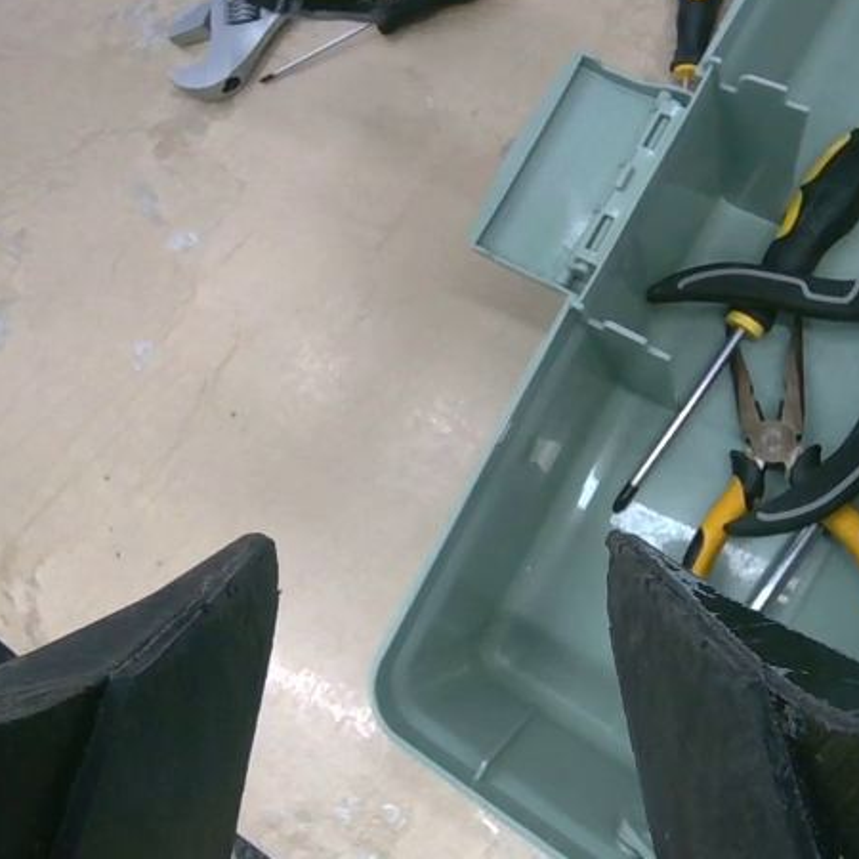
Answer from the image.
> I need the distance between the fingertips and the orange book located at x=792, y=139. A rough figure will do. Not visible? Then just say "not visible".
not visible
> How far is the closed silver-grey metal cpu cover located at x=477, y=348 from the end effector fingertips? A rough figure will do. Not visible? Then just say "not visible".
not visible
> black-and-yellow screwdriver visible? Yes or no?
yes
